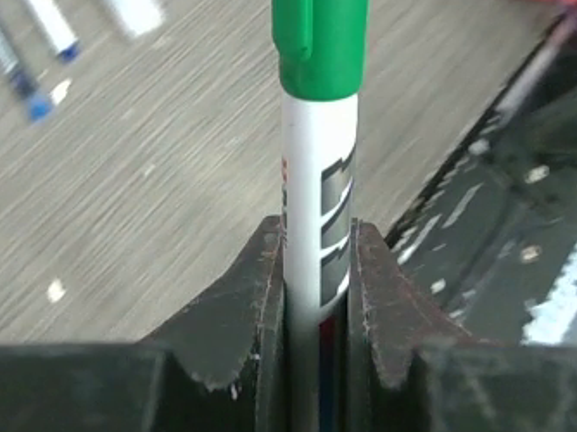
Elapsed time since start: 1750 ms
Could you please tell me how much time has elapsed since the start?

1750 ms

How far away from the viewer does the surface at <427, 108> sit?

0.448 m

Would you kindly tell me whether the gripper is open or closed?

Closed around an object

If I'm looking through this camera, how far away is the white-barrelled pen at <318, 171>?

0.092 m

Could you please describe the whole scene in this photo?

A marker-like object with a green cap and a white barrel with dark diagonal markings stands upright between dark gripper fingers. Behind it is a blurry greyish-brown surface with a wood-like grain and a few small white specks. White and blue pen-like items lie at the upper left, and a dark object with pale marks is on the right.

